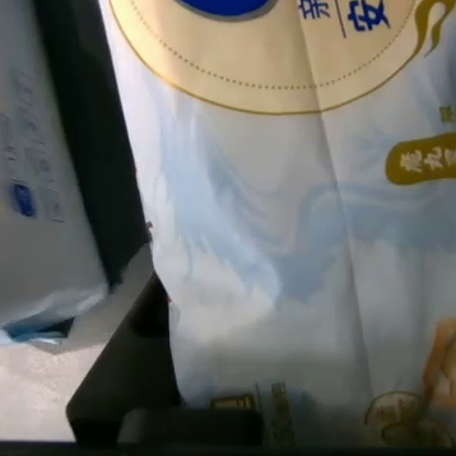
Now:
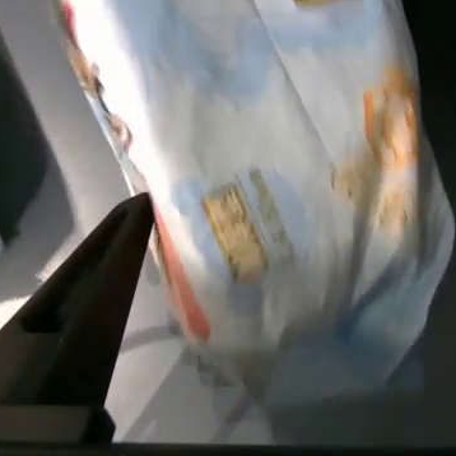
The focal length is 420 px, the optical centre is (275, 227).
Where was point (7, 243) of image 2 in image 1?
[111, 289]
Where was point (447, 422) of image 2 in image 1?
out of view
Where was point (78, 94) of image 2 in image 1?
hidden
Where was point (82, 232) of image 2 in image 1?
hidden
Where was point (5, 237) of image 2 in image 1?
[111, 283]
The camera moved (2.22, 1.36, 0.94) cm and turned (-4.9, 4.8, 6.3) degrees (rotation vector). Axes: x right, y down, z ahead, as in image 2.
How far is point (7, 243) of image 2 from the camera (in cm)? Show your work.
Same point in image 1: (111, 289)
Lens distortion: small
Without the rotation = (111, 289) rotated by (4.9, -4.8, -6.3) degrees = (77, 274)
Disparity in x = 77 − 7 = 70 px
Pixels from centre = 77 − 275 = -198 px
Depth = (focal length × move right − pixels from centre × move ahead) / disparity = (420 × 2.22 − (-198) × 0.94) / 70 = (932.4 − (-186.12)) / 70 = 1118.52 / 70 = 16.0 cm
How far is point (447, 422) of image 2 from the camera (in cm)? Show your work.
Same point in image 1: out of view, so can't triangulate
Depth by eye ≈ 20.8 cm
